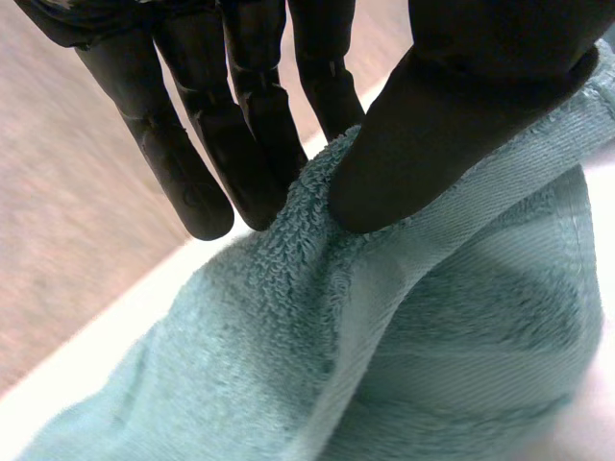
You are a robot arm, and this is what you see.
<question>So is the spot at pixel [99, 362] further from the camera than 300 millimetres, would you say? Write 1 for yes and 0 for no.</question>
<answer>1</answer>
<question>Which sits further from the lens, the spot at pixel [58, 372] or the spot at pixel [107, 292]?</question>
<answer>Looking at the spot at pixel [107, 292] and the spot at pixel [58, 372], the one further back is the spot at pixel [107, 292].</answer>
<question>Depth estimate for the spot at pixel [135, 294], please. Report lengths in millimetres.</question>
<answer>The distance between the lens and the spot at pixel [135, 294] is 601 millimetres.</answer>
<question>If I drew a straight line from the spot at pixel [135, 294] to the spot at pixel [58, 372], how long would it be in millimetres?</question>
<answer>The distance of the spot at pixel [135, 294] from the spot at pixel [58, 372] is about 145 millimetres.</answer>
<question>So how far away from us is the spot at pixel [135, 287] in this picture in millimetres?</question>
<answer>The spot at pixel [135, 287] is at a depth of 634 millimetres.</answer>
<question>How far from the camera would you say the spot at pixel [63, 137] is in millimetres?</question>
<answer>The distance from the camera to the spot at pixel [63, 137] is 576 millimetres.</answer>
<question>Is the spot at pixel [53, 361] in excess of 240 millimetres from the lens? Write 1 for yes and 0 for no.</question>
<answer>1</answer>
